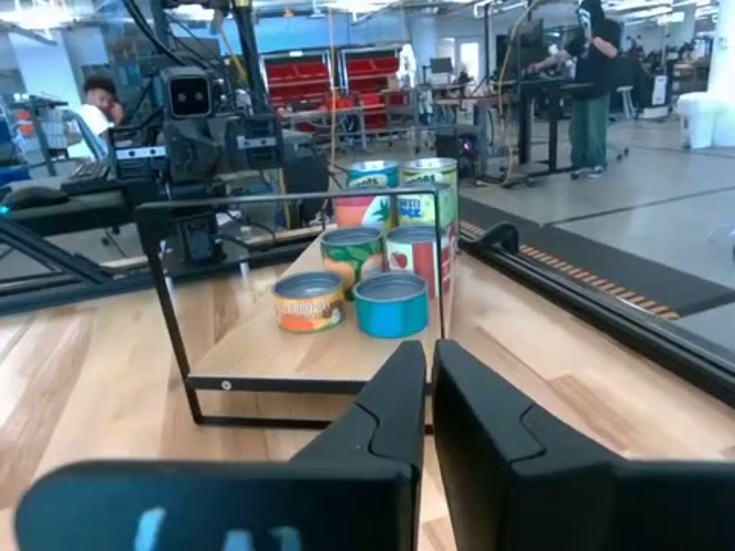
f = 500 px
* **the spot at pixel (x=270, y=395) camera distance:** 42.6 centimetres.
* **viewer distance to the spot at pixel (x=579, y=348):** 44.3 centimetres.
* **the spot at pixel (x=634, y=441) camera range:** 33.1 centimetres.
